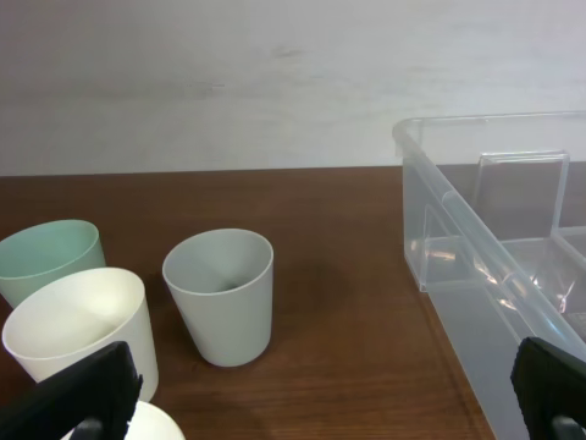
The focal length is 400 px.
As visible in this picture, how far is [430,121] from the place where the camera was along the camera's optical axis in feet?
1.184

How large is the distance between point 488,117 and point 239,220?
304mm

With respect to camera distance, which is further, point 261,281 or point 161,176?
point 161,176

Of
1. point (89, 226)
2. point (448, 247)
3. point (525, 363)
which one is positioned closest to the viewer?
point (525, 363)

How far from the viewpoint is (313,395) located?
279 millimetres

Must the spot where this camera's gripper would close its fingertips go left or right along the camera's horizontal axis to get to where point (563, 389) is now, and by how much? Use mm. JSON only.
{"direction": "right", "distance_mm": 45}

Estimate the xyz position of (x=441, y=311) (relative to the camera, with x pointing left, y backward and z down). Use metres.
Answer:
(-0.119, -0.308, 0.073)

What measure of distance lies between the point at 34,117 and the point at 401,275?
57.6 cm

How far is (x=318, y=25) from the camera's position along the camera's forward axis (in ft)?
1.754

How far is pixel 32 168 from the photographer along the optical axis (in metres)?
0.659

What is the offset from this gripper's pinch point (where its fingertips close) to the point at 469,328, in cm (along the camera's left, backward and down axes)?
(-10.4, -14.7, 3.5)

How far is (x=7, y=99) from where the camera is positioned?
0.606 meters

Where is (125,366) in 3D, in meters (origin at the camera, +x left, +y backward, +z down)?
(0.038, -0.094, 0.034)

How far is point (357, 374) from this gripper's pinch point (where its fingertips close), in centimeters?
21.5

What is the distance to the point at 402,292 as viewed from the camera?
1.192ft

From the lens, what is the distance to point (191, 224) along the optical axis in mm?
501

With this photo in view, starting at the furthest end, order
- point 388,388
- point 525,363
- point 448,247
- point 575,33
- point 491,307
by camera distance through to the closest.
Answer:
point 575,33 > point 388,388 > point 448,247 > point 491,307 > point 525,363

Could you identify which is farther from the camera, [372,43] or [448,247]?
[372,43]

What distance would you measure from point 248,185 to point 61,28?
31.8 centimetres

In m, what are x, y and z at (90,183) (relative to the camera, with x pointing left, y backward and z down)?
(0.305, -0.630, -0.055)

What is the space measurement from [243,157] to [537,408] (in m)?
0.580

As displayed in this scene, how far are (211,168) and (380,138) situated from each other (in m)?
0.268

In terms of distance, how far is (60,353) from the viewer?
11.14 inches

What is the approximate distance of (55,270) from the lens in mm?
286

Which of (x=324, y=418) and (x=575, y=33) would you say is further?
(x=575, y=33)

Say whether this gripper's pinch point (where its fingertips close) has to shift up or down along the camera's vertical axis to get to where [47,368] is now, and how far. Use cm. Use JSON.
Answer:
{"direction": "down", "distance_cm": 4.5}

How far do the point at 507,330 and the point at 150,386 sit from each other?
231 millimetres
